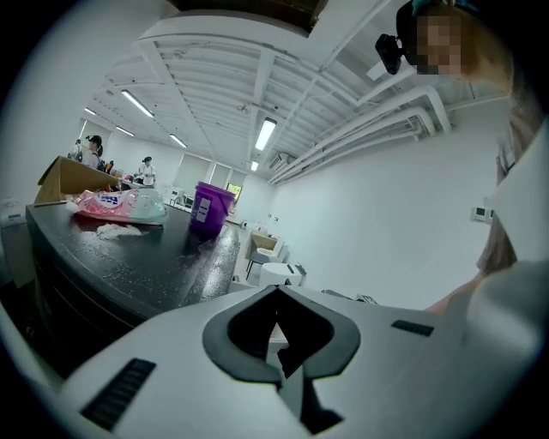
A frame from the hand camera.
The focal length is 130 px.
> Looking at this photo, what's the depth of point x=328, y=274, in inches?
About 62.1 inches
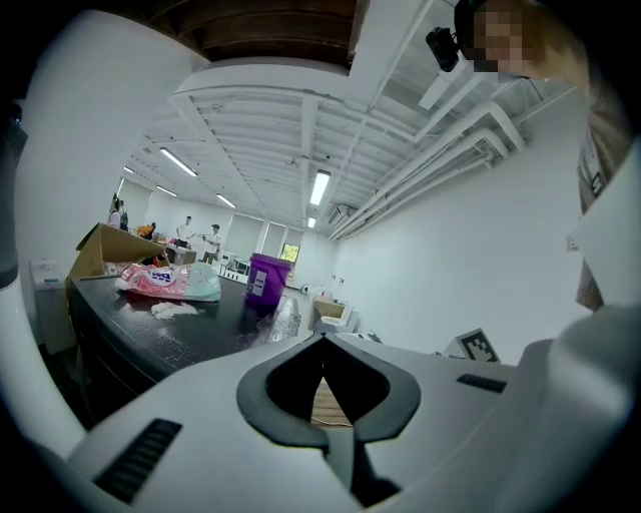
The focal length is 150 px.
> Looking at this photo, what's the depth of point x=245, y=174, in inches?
About 119.8 inches
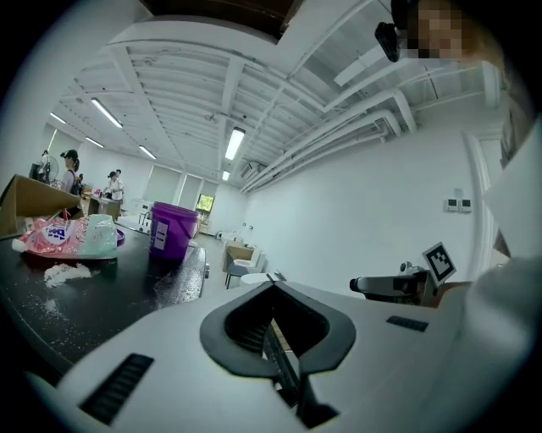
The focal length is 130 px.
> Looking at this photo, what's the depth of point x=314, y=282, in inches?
About 57.8 inches
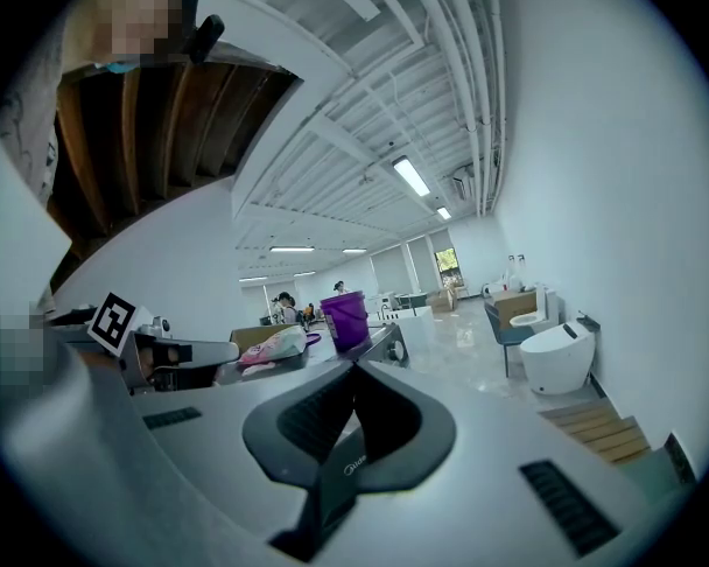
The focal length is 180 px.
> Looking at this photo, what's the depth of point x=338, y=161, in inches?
About 76.1 inches
